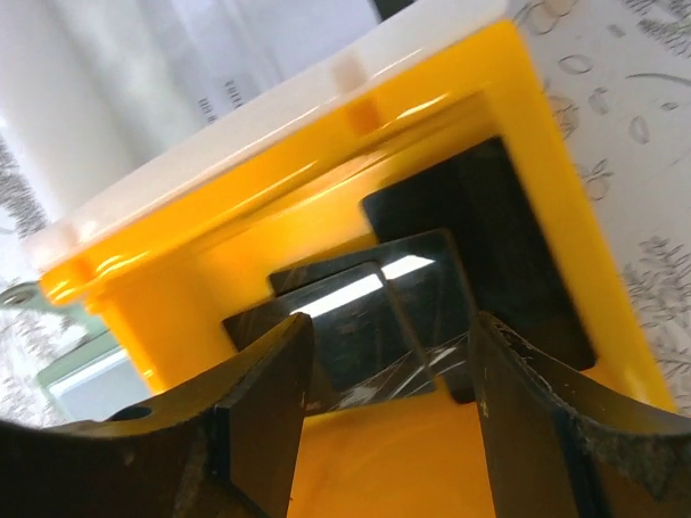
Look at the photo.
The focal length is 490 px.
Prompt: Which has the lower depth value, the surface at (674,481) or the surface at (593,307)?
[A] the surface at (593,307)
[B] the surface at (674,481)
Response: [B] the surface at (674,481)

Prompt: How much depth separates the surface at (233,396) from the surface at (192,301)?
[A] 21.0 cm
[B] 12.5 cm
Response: [B] 12.5 cm

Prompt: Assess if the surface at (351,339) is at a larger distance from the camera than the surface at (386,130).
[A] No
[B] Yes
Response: [B] Yes

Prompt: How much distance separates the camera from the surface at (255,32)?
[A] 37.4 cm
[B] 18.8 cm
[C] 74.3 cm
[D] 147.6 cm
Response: [B] 18.8 cm

